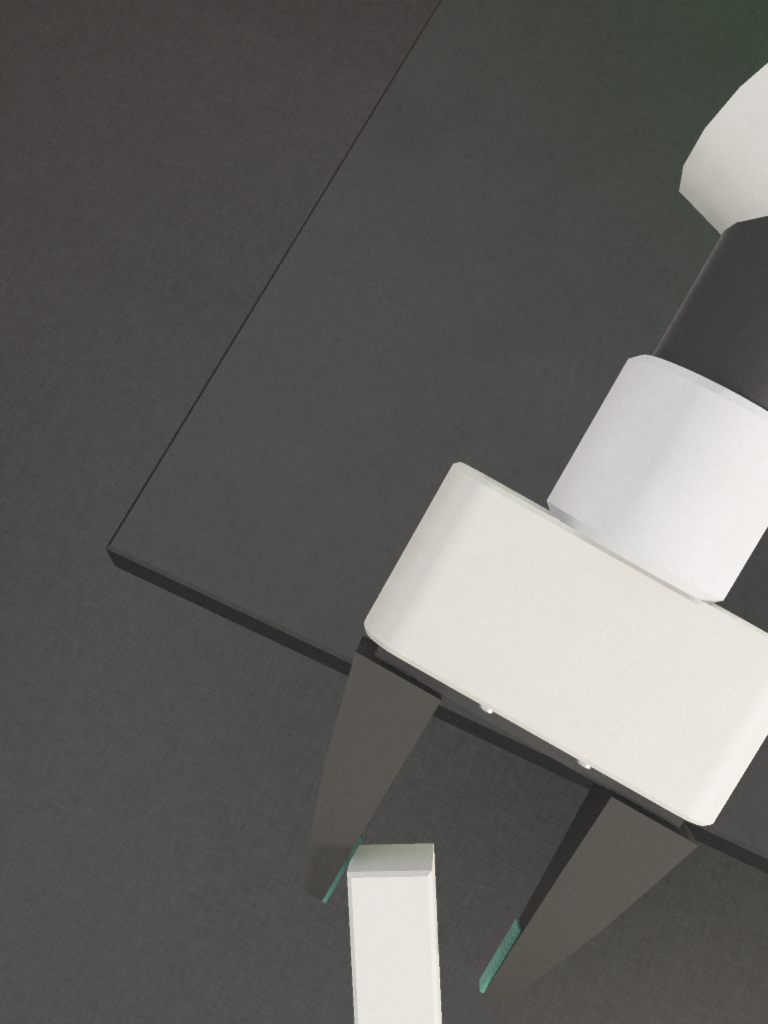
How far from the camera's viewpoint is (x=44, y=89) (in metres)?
1.64

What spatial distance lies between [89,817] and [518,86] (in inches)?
35.58

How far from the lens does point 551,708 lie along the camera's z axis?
0.35 meters

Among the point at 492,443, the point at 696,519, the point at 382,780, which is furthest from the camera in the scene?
the point at 492,443

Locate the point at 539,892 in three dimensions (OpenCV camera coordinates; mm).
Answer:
(50, 122, 377)

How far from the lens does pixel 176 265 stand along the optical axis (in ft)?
5.04

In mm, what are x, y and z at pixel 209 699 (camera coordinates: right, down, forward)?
(-196, 210, 1314)

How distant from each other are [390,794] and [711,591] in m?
0.98

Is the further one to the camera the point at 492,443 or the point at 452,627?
the point at 492,443

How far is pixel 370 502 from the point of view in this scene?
58.8 cm

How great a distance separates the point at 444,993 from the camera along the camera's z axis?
120.3 centimetres

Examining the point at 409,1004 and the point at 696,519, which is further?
the point at 409,1004

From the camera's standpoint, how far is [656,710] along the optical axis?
349 mm

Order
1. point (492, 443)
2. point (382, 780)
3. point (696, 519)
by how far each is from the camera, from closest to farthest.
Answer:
1. point (696, 519)
2. point (382, 780)
3. point (492, 443)

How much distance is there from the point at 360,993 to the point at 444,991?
90.4 cm

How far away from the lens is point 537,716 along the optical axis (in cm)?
35.1

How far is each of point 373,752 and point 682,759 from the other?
9.4 centimetres

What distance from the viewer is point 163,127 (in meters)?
1.62

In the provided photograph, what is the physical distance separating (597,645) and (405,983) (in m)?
0.12

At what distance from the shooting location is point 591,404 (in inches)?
24.12

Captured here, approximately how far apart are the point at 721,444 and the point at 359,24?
5.050 ft

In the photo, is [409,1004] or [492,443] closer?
[409,1004]

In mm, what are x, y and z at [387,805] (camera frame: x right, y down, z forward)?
(4, 319, 1274)
